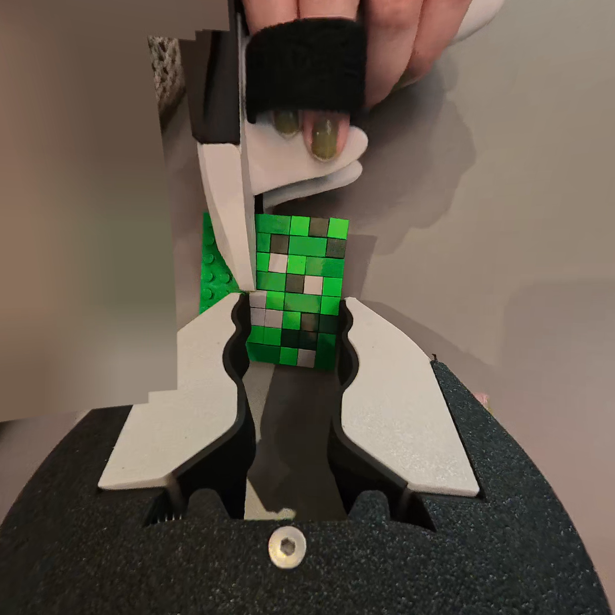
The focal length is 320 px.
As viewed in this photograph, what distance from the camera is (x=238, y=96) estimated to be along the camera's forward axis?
0.109 meters

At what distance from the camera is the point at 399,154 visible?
0.571 feet

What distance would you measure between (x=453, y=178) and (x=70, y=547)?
18.6 cm

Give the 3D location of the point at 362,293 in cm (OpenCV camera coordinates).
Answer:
(2.6, -0.6, 15.5)

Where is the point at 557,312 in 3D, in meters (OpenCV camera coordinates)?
(0.097, 0.002, 0.131)

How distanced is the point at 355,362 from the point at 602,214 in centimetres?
12.7

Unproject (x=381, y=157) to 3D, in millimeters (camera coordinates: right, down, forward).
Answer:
(38, -78, 177)

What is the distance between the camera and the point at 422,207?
0.161 m

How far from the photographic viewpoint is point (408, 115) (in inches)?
7.11

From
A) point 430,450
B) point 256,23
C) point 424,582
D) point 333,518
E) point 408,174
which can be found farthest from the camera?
point 408,174

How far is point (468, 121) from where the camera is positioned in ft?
0.556

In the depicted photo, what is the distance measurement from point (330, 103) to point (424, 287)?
0.272ft

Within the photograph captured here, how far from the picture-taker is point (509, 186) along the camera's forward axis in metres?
0.153

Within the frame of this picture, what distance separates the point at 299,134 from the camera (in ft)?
0.390

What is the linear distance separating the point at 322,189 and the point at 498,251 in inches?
3.16

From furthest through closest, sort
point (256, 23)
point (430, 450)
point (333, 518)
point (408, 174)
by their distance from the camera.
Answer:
point (408, 174) > point (333, 518) > point (256, 23) > point (430, 450)

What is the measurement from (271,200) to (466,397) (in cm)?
10.8

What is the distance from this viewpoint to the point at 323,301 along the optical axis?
139 mm

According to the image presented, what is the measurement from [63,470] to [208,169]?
0.097m

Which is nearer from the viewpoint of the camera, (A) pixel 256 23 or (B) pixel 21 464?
(A) pixel 256 23

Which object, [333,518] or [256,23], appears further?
[333,518]

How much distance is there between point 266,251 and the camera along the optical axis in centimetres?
13.8
